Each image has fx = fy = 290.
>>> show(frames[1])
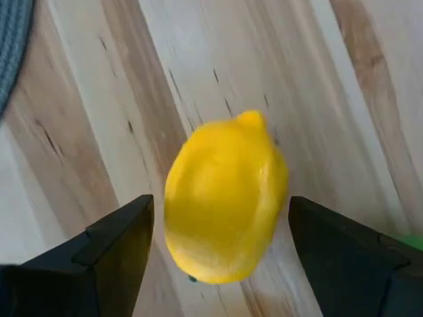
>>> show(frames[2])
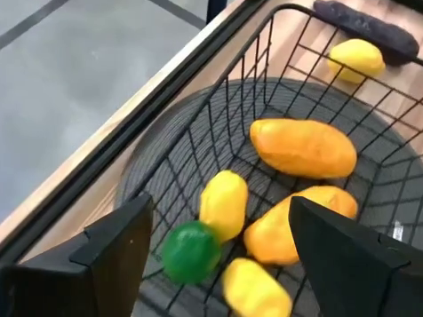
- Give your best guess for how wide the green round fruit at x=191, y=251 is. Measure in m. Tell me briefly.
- Maybe 0.05 m.
